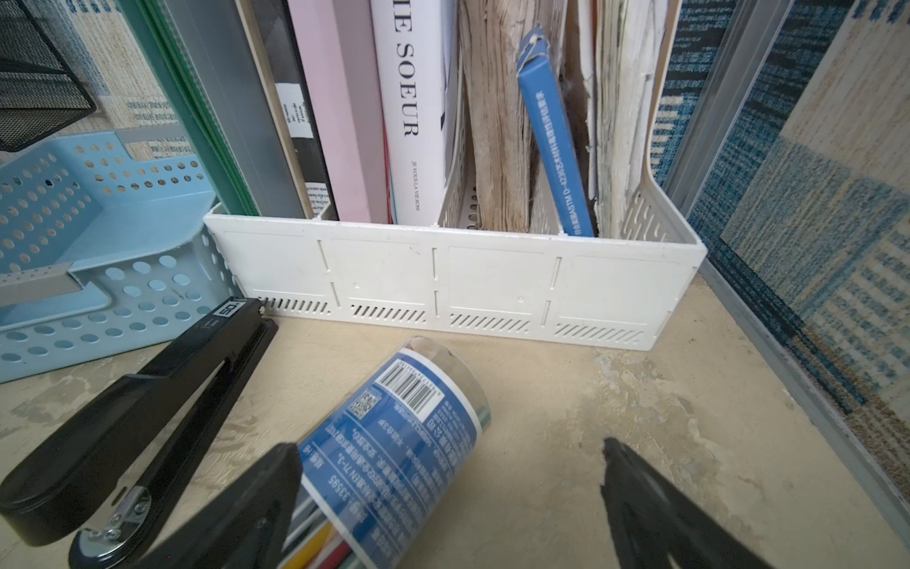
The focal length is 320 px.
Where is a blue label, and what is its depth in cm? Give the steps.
Location: (394, 443)
Endpoints: (345, 401), (439, 501)
Apparent span = sqrt((439 - 345)**2 + (501 - 401)**2) = 137 px
Real span ~ 5.9 cm
Depth = focal length * real span / apparent span = 320 * 5.9 / 137 = 13.8 cm
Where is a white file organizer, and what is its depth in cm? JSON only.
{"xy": [442, 291], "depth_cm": 23.5}
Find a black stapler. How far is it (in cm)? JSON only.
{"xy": [148, 408], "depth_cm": 16.3}
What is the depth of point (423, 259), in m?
0.218
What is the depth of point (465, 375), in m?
0.161
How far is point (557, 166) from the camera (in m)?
0.179
